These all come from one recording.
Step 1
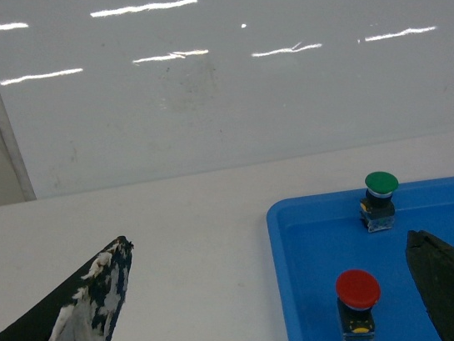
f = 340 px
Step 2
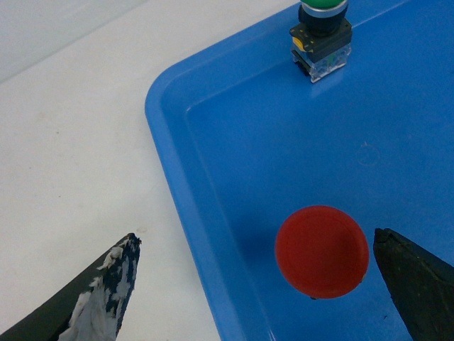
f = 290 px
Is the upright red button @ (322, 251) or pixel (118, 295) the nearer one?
pixel (118, 295)
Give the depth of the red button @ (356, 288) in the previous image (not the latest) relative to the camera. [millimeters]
approximately 287 mm
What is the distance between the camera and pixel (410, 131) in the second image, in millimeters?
approximately 199 mm
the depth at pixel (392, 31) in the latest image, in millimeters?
approximately 229 mm
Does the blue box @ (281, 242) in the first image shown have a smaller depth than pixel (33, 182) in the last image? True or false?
false
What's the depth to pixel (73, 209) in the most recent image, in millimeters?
approximately 239 mm
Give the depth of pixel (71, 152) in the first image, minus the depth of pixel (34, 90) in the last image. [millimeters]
306 mm
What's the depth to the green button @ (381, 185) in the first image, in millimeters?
approximately 390 mm
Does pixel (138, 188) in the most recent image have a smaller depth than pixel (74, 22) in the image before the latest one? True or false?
true
